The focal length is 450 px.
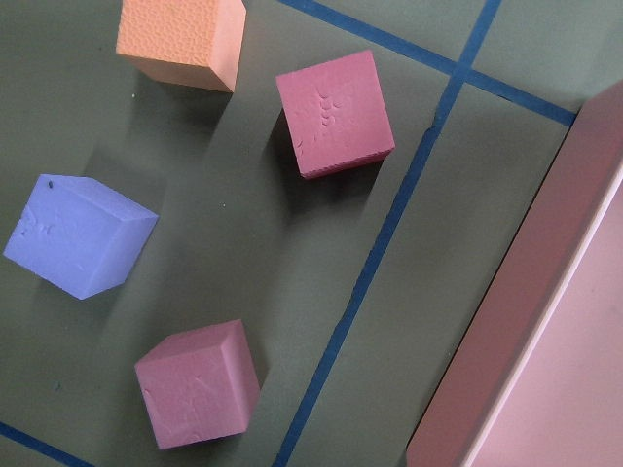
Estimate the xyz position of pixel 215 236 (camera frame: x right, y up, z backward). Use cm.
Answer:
(-7.3, -0.4, -33.8)

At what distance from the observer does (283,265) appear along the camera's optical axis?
1.105 ft

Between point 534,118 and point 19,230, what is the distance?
0.355 meters

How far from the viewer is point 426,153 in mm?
326

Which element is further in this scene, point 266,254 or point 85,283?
point 266,254

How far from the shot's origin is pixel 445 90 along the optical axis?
12.69 inches

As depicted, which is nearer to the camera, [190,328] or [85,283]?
[85,283]

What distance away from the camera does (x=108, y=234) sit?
284 mm

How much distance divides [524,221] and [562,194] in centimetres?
4.8

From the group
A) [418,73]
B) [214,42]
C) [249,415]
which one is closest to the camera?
[214,42]

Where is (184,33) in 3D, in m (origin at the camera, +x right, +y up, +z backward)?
(-0.077, 0.120, -0.271)

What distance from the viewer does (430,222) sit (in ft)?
1.079

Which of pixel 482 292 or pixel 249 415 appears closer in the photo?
pixel 249 415

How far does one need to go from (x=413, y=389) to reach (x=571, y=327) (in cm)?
12.4

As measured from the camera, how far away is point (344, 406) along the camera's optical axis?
13.46 inches

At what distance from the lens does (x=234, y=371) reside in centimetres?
29.0

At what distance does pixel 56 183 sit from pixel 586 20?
0.373 meters

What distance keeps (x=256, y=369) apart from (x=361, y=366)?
80 millimetres

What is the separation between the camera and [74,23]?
1.093ft

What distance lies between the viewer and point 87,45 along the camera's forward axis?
1.095 feet

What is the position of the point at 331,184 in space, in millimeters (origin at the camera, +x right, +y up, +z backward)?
(14, 35, -331)

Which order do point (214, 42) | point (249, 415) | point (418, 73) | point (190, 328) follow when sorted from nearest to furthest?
1. point (214, 42)
2. point (249, 415)
3. point (418, 73)
4. point (190, 328)

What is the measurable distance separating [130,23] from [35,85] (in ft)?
0.394
